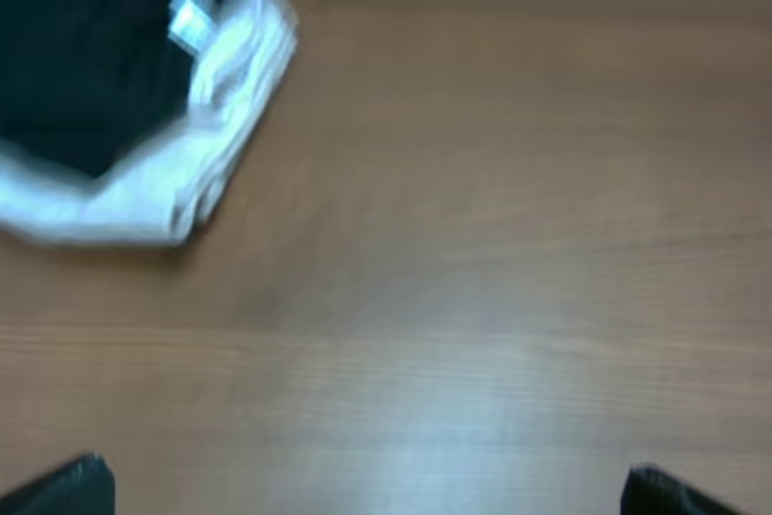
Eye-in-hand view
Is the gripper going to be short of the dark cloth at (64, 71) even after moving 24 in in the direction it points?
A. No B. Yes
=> A
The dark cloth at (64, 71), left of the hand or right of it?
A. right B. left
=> B
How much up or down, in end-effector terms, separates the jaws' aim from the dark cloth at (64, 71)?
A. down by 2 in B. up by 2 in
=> B
